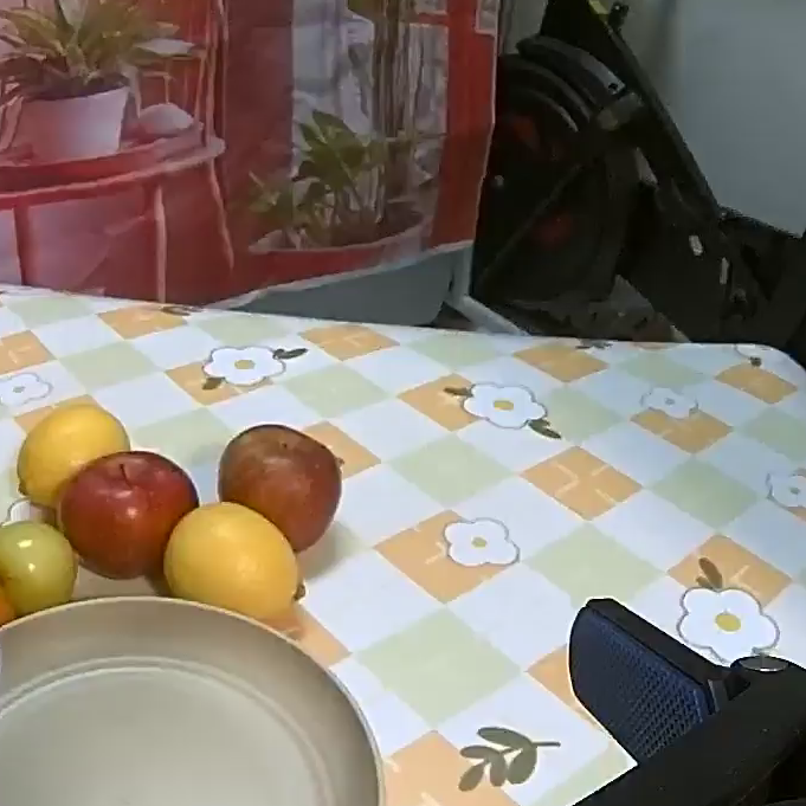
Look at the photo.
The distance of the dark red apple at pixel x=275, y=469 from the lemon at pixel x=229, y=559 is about 0.058 m.
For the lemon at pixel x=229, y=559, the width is 0.060 m.
